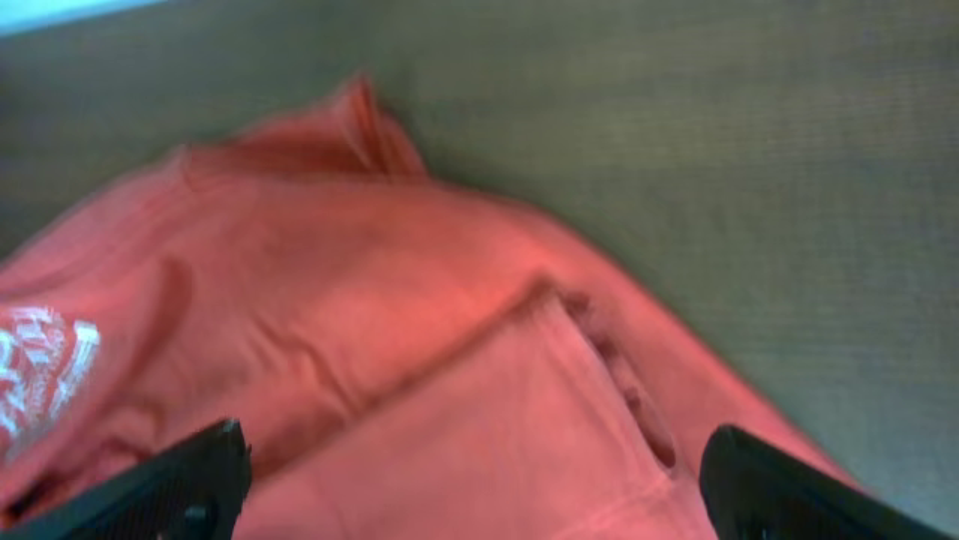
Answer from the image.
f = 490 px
Would you say the red fabric near x=474, y=396 is less than 260 millimetres from the gripper's fingertips?

Yes.

